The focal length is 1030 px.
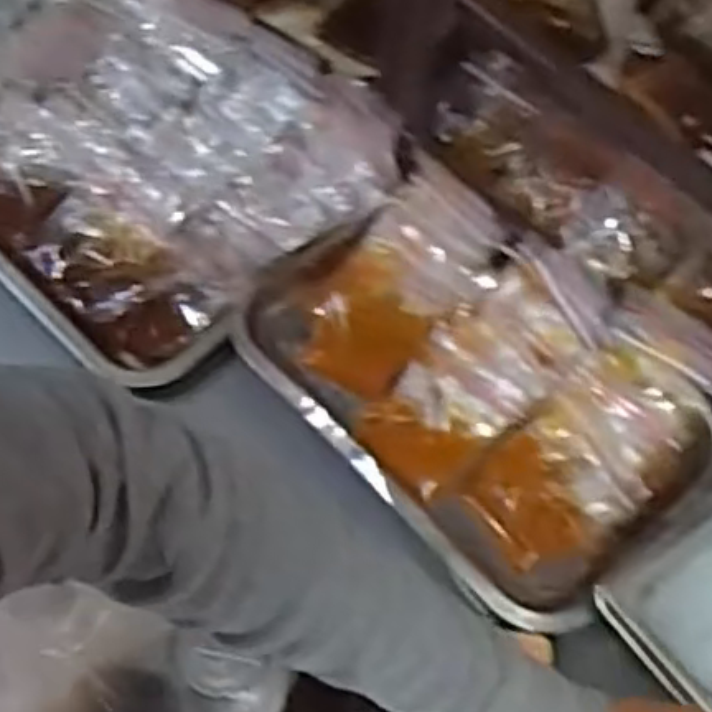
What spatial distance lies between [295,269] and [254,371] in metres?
0.082

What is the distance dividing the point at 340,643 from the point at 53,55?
0.489 meters

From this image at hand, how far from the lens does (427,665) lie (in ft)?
1.359

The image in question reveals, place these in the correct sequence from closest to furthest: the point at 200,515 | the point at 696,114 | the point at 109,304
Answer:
the point at 200,515 → the point at 696,114 → the point at 109,304

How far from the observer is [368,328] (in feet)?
2.210

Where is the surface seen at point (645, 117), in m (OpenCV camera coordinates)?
(0.159, -0.130, 0.570)

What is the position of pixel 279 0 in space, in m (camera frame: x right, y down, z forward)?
(-0.058, -0.271, 0.800)

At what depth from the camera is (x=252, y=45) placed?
0.746 metres

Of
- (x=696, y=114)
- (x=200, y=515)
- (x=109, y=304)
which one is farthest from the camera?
(x=109, y=304)

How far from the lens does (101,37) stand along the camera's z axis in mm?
736

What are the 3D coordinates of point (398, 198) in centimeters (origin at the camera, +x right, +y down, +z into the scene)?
(2.9, -10.7, 70.4)

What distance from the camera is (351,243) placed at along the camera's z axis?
2.276 feet

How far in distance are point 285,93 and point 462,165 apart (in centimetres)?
13.3

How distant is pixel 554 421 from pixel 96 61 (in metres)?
0.401

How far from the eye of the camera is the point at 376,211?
2.274 feet

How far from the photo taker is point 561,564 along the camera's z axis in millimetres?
617

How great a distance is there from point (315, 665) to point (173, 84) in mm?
461

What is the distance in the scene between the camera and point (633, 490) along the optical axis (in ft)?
1.972

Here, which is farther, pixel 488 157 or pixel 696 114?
pixel 488 157

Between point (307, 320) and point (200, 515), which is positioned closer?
point (200, 515)

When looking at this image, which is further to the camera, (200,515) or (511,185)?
(511,185)

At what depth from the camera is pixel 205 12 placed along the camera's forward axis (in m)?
0.751

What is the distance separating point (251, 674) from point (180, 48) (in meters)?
0.458
